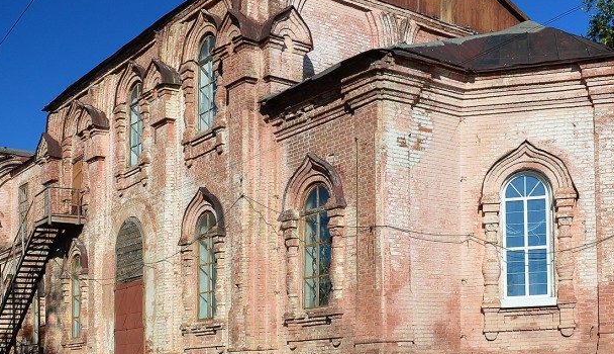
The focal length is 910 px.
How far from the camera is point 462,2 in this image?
23.4 metres

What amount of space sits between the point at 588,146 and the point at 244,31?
7.13m

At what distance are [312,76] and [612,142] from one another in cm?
637

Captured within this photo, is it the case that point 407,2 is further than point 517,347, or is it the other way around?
point 407,2

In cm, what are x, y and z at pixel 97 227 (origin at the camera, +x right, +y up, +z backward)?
(-577, -138, -2497)

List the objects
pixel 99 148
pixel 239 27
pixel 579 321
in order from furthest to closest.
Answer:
pixel 99 148 > pixel 239 27 > pixel 579 321

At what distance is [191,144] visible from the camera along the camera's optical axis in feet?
68.1

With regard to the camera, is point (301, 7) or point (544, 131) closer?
point (544, 131)

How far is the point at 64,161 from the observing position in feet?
88.8

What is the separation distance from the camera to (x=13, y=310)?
94.5ft

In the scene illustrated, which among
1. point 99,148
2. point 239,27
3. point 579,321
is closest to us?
point 579,321

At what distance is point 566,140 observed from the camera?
16190mm

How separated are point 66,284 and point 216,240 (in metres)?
9.21

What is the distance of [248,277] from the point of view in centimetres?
1797

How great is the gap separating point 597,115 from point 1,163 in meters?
23.6

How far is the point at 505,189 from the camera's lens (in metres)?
16.6

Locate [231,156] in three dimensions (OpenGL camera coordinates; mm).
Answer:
(-1576, 433, -19067)

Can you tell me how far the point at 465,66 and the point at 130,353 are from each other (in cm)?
1135

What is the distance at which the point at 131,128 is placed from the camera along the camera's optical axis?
2407 cm

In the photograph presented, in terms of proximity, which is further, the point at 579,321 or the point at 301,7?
the point at 301,7

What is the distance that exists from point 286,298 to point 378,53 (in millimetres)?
5137

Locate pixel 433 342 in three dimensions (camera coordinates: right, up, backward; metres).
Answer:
(2.17, -2.83, -15.74)

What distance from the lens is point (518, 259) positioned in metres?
16.3
